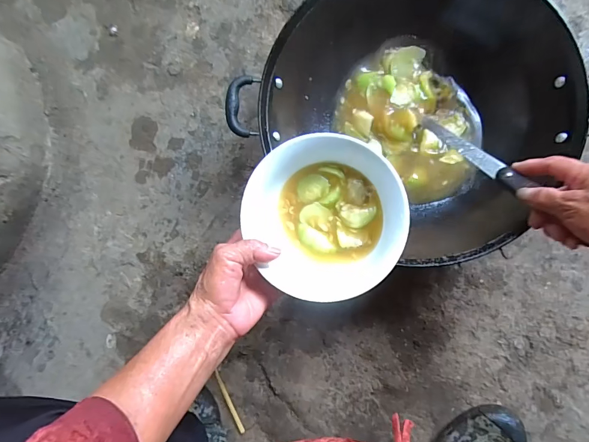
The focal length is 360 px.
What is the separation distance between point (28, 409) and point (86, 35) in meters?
0.64

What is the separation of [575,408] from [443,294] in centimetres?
24.0

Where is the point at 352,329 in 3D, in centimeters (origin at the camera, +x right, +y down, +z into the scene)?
(9.2, 17.2, 56.2)

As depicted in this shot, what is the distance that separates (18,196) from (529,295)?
33.29 inches

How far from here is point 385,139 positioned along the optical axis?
530mm

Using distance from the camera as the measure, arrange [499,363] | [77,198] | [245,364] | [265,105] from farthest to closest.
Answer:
[77,198] > [245,364] > [499,363] > [265,105]

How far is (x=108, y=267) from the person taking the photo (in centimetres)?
65.0

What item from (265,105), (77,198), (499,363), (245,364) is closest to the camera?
(265,105)

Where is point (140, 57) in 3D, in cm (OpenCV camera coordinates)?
(-27.1, -29.0, 64.8)

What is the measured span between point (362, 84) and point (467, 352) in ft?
1.43

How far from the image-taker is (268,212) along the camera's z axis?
0.41 meters

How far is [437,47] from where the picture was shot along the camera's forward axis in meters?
0.52

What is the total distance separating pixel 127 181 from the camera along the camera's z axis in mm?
650

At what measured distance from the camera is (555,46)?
431 mm

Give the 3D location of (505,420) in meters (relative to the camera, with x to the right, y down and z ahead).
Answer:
(0.291, 0.274, 0.481)

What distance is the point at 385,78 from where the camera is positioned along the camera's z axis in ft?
1.73

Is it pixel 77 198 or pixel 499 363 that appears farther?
pixel 77 198

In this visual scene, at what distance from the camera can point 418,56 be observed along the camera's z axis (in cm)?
52.8

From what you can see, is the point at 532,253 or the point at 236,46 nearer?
the point at 532,253

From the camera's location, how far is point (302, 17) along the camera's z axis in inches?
18.61

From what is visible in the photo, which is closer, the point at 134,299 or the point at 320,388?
the point at 320,388

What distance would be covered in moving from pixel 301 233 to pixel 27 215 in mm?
551

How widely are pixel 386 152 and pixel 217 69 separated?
324 millimetres
